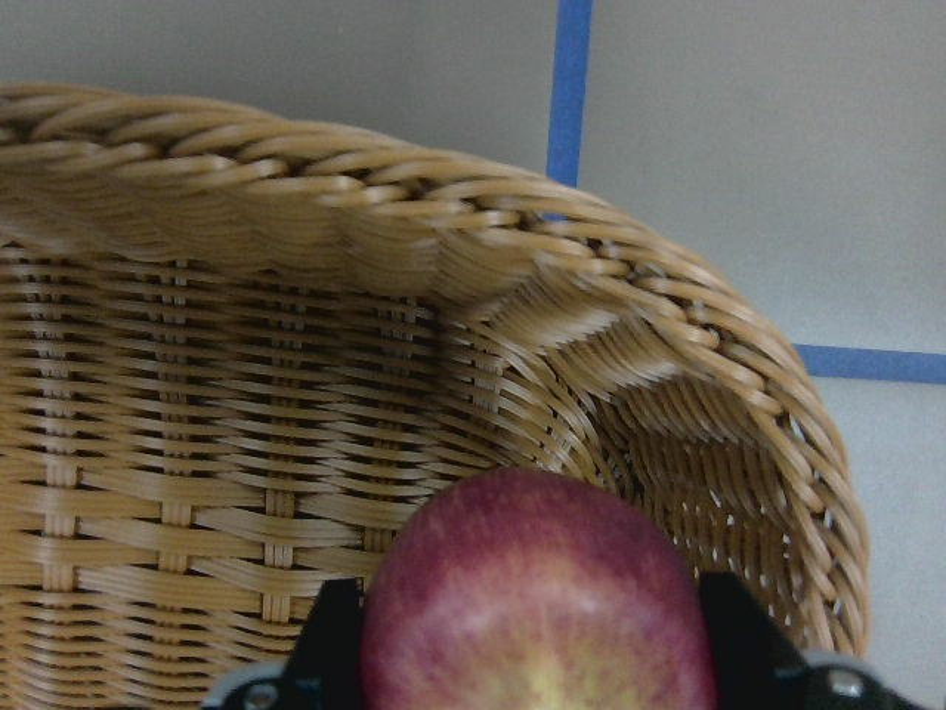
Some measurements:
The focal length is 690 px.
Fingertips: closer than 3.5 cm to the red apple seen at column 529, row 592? no
